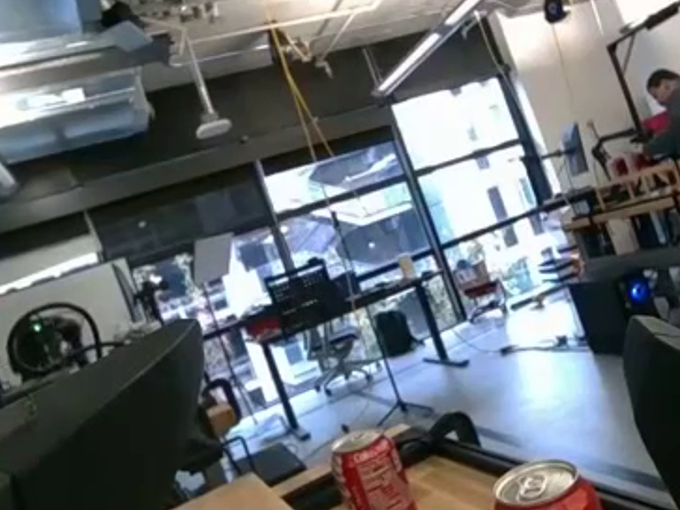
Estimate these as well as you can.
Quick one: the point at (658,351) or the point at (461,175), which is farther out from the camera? The point at (461,175)
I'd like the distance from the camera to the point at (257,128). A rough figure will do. 4.9 metres
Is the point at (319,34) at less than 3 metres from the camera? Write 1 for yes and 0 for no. 0
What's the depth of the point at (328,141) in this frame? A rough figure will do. 5.0 metres
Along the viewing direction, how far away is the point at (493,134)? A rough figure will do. 5.1 metres
